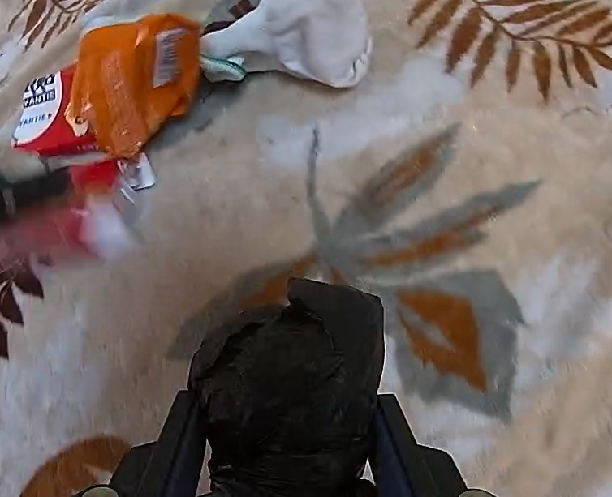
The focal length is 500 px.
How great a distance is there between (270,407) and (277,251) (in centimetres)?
12.9

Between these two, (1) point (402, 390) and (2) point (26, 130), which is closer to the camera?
(1) point (402, 390)

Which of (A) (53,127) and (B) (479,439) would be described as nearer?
(B) (479,439)

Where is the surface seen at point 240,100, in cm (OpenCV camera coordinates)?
(-3.5, -8.1, 26.5)

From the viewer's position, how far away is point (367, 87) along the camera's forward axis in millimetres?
250

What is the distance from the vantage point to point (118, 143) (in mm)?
239

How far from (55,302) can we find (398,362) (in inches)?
7.14

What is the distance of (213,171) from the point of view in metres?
0.25

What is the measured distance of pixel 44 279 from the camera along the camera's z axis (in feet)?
0.83

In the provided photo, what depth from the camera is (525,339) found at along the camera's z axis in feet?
0.63

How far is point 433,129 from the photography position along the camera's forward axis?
234 mm

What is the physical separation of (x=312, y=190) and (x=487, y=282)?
91 millimetres

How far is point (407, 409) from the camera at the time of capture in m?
0.19

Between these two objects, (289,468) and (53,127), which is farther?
(53,127)

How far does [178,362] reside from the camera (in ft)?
0.73

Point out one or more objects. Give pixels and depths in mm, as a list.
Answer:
- leaf-patterned blanket (576, 217): 202 mm
- white sock (308, 35): 224 mm
- crumpled black bag (292, 444): 104 mm

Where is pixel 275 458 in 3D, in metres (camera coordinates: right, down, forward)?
(-0.006, 0.047, 0.104)

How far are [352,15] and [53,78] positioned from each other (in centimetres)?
18.0
